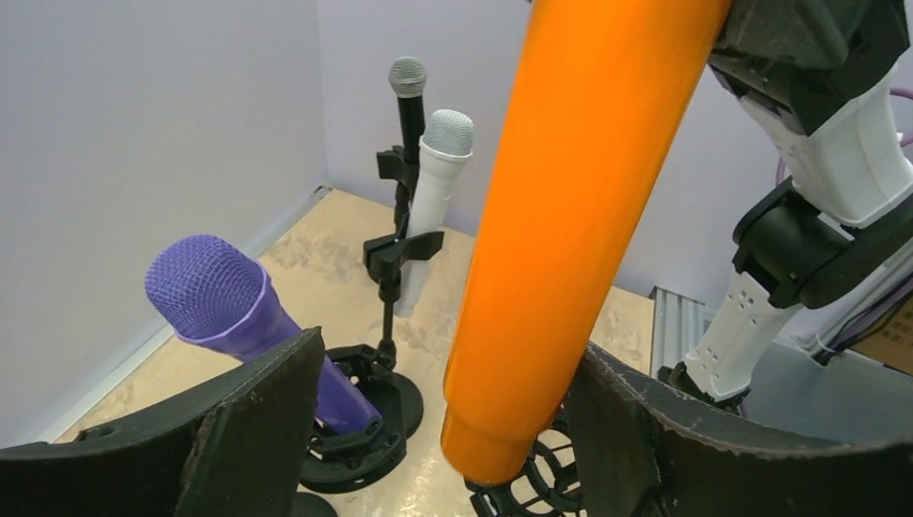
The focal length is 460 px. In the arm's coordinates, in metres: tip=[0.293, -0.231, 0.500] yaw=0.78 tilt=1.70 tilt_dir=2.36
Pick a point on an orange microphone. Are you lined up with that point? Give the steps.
Orange microphone: pixel (616, 53)
Where the gripper would land if it went straight down: below the image
Gap right in the image ≈ 0.021 m
Gap up in the image ≈ -0.015 m, after correcting for the viewing angle (in raw pixels, the point is above the landing spot)
Image right, in the arm's axes = (cos(yaw), sin(yaw)) = (cos(0.78), sin(0.78)) = (0.711, 0.703)
Image up, in the arm's axes = (-sin(yaw), cos(yaw)) = (-0.703, 0.711)
Move = gap right * image right + gap up * image up = 0.021 * (0.711, 0.703) + (-0.015) * (-0.703, 0.711) = (0.025, 0.004) m
New position = tip + move = (0.293, -0.231) + (0.025, 0.004) = (0.318, -0.227) m
Distance to move = sqrt(0.025^2 + 0.004^2) = 0.025 m
Lined up (within 0.02 m)? 0.025 >= 0.02, so no
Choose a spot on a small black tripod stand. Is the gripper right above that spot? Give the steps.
Small black tripod stand: pixel (353, 458)
Where the gripper would land if it went straight down: below the image
Gap right in the image ≈ -0.041 m
Gap up in the image ≈ 0.051 m
Image right, in the arm's axes = (cos(yaw), sin(yaw)) = (cos(0.78), sin(0.78)) = (0.711, 0.703)
Image up, in the arm's axes = (-sin(yaw), cos(yaw)) = (-0.703, 0.711)
Move = gap right * image right + gap up * image up = -0.041 * (0.711, 0.703) + 0.051 * (-0.703, 0.711) = (-0.065, 0.007) m
New position = tip + move = (0.293, -0.231) + (-0.065, 0.007) = (0.228, -0.224) m
Distance to move = sqrt((-0.065)^2 + 0.007^2) = 0.065 m
Lined up (within 0.02 m)? 0.065 >= 0.02, so no
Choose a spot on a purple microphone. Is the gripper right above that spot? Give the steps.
Purple microphone: pixel (210, 291)
Where the gripper would land if it went straight down: below the image
Gap right in the image ≈ -0.099 m
Gap up in the image ≈ 0.050 m
Image right, in the arm's axes = (cos(yaw), sin(yaw)) = (cos(0.78), sin(0.78)) = (0.711, 0.703)
Image up, in the arm's axes = (-sin(yaw), cos(yaw)) = (-0.703, 0.711)
Move = gap right * image right + gap up * image up = -0.099 * (0.711, 0.703) + 0.050 * (-0.703, 0.711) = (-0.106, -0.034) m
New position = tip + move = (0.293, -0.231) + (-0.106, -0.034) = (0.187, -0.265) m
Distance to move = sqrt((-0.106)^2 + (-0.034)^2) = 0.111 m
Lined up (within 0.02 m)? 0.111 >= 0.02, so no
